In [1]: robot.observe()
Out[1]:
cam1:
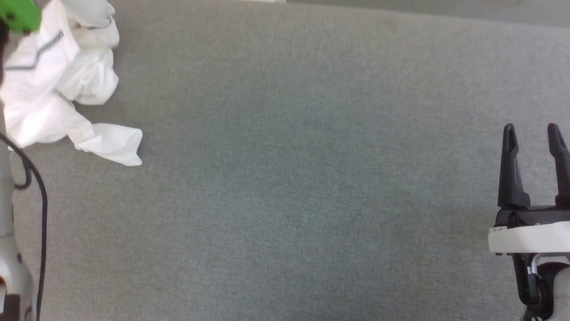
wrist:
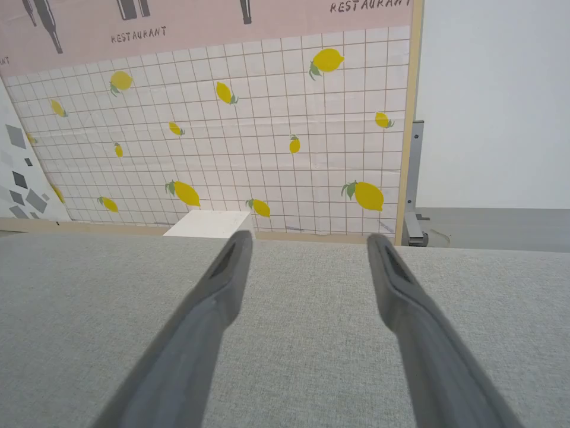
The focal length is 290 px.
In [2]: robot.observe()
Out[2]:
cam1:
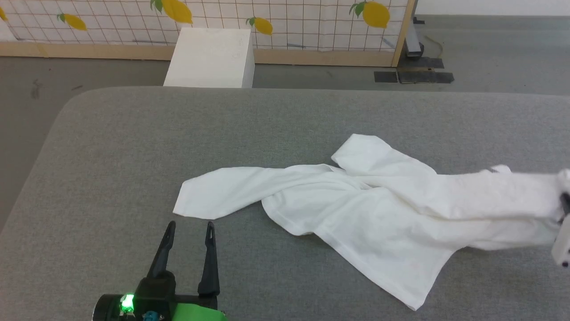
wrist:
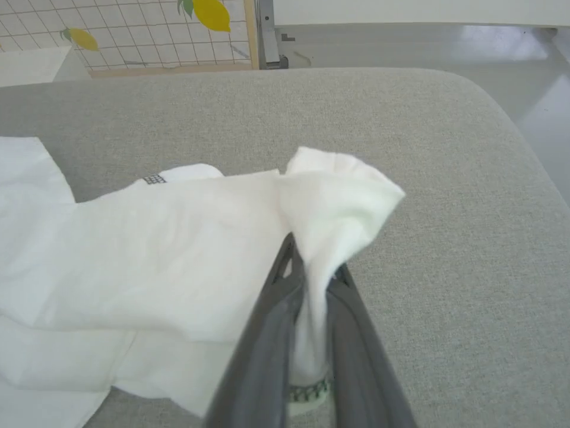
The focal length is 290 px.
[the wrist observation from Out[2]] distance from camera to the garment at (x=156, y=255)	17.9 centimetres
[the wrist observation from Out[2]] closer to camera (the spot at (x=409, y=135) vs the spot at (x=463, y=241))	the spot at (x=463, y=241)
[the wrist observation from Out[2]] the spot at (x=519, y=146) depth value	31.0 centimetres
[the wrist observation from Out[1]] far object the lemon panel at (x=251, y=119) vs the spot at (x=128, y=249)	the lemon panel at (x=251, y=119)
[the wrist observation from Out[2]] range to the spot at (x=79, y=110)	30.0 centimetres
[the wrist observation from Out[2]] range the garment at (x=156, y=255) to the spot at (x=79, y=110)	22.1 centimetres
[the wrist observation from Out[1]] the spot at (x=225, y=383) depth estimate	20.7 centimetres
